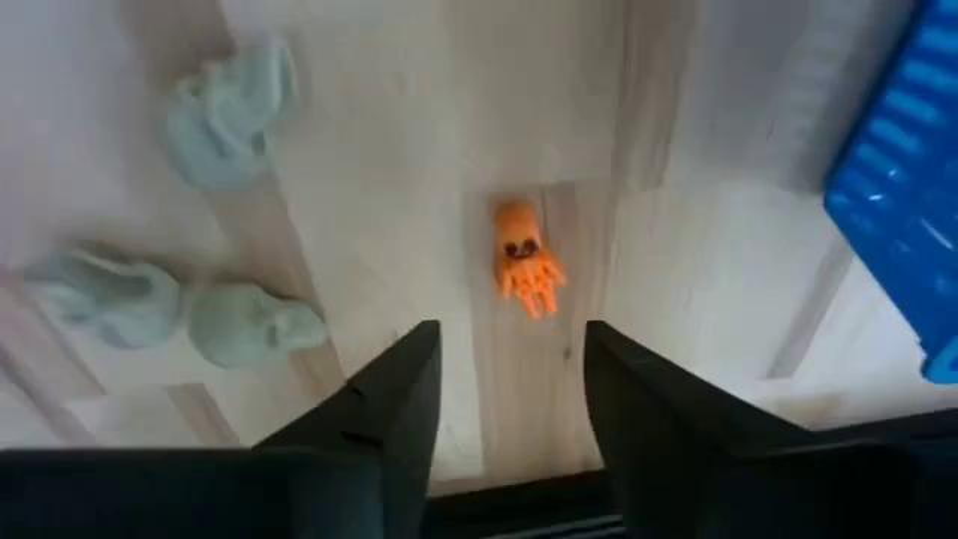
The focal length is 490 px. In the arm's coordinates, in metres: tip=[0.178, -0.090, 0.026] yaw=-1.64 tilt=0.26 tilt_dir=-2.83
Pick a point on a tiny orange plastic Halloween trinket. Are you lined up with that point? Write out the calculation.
Tiny orange plastic Halloween trinket: at (530, 274)
Where the gripper would land: (503, 273)
Offset right in the picture ≈ 0.007 m
Offset up in the picture ≈ -0.001 m
Picture right, in the arm's axes = (cos(yaw), sin(yaw)) = (cos(-1.64), sin(-1.64)) = (-0.069, -0.998)
Picture up, in the arm's axes = (-sin(yaw), cos(yaw)) = (0.998, -0.069)
Move = offset right × picture right + offset up × picture up = 0.007 × (-0.069, -0.998) + (-0.001) × (0.998, -0.069) = (-0.001, -0.007) m
New position = tip + move = (0.178, -0.090) + (-0.001, -0.007) = (0.177, -0.097) m
Distance to move = √((-0.001)² + (-0.007)²) = 0.007 m
Lined up (within 0.02 m)? 0.007 < 0.02, so yes
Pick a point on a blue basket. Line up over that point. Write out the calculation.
Blue basket: at (892, 181)
Where the gripper would land: (503, 273)
Offset right in the picture ≈ 0.093 m
Offset up in the picture ≈ 0.028 m
Picture right, in the arm's axes = (cos(yaw), sin(yaw)) = (cos(-1.64), sin(-1.64)) = (-0.069, -0.998)
Picture up, in the arm's axes = (-sin(yaw), cos(yaw)) = (0.998, -0.069)
Move = offset right × picture right + offset up × picture up = 0.093 × (-0.069, -0.998) + 0.028 × (0.998, -0.069) = (0.022, -0.095) m
New position = tip + move = (0.178, -0.090) + (0.022, -0.095) = (0.200, -0.185) m
Distance to move = √(0.022² + (-0.095)²) = 0.098 m
Lined up to begin with (within 0.02 m)? 0.098 ≥ 0.02, so no
